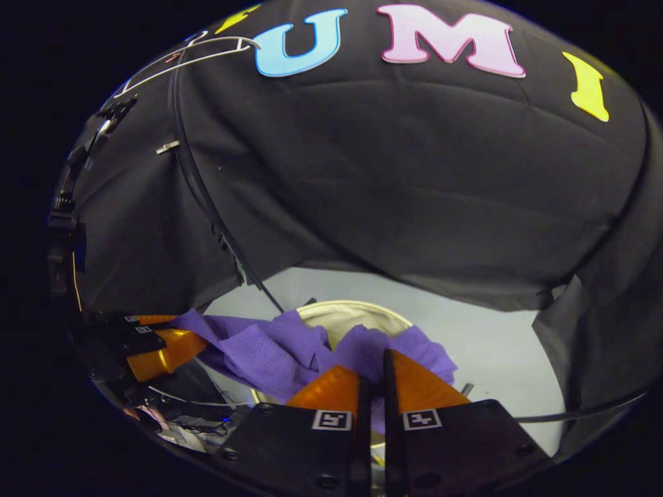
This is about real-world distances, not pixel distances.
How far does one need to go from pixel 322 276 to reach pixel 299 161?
67.6 centimetres

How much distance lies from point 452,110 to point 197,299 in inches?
62.42

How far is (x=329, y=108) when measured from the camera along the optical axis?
47.7cm

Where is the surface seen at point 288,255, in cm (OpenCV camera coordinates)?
(-20.5, 3.8, 103.2)

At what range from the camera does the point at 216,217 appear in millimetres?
549

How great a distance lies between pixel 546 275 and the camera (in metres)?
0.60

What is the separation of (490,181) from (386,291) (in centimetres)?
70.8

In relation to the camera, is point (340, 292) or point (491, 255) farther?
point (340, 292)

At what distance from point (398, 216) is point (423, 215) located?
8.0cm

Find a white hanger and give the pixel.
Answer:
(216, 54)

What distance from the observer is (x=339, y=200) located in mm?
712

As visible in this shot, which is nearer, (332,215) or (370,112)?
(370,112)

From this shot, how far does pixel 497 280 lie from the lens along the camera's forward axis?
73.8cm

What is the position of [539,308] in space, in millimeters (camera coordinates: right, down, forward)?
(999, 339, 688)

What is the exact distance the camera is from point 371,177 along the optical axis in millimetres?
604

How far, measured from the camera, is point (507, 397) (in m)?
0.49

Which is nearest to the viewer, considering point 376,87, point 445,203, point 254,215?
point 376,87

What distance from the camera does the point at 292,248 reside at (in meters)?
0.98
